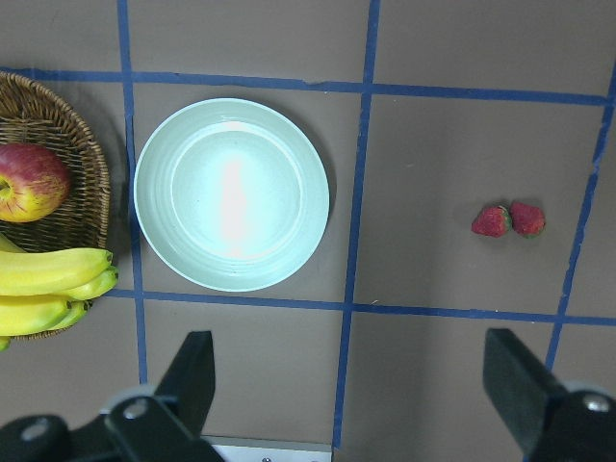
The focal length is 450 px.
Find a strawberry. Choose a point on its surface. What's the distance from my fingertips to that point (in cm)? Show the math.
Where the fingertips would meet: at (348, 339), depth ≈ 15.9 cm
Strawberry: at (493, 221), depth ≈ 45.4 cm
Forward = object depth − fingertip depth = 45.4 − 15.9 = 29.5 cm
Right of the fingertips ≈ 16.7 cm
Down from the fingertips ≈ -4.7 cm
Total distance = √(forward² + right² + down²) = √(29.5² + 16.7² + (-4.7)²) = 34.2 cm
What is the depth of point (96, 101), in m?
0.455
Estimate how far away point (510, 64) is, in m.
0.434
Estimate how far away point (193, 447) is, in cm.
8.0
